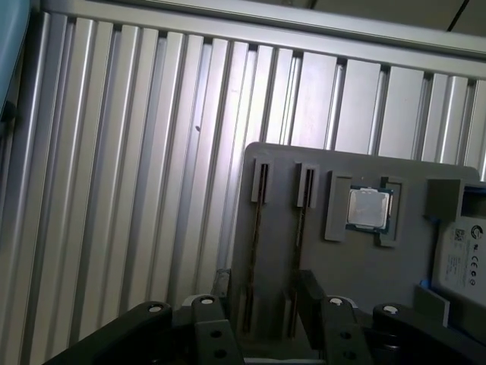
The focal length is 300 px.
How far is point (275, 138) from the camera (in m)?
0.26
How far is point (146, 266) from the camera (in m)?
0.26
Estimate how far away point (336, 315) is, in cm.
9.8
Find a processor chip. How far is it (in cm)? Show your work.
Pixel: (370, 204)
Opposite edges: (367, 230), (371, 188)
Size in the image = √((371 − 367)² + (230 − 188)²) = 42 px
Real size ≈ 3.6 cm
Distance from the camera = focal length × real size / size in the image = 300 × 3.6 / 42 = 25.7 cm
